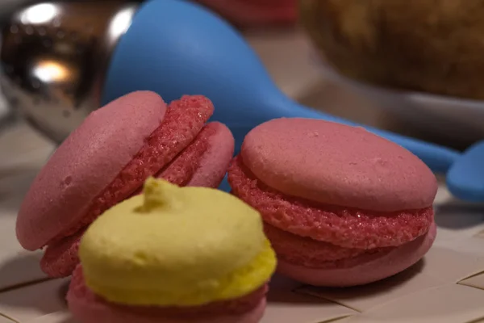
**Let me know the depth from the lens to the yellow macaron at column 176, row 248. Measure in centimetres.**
Depth: 18 cm.

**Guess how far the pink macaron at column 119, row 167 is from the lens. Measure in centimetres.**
Approximately 20 cm.

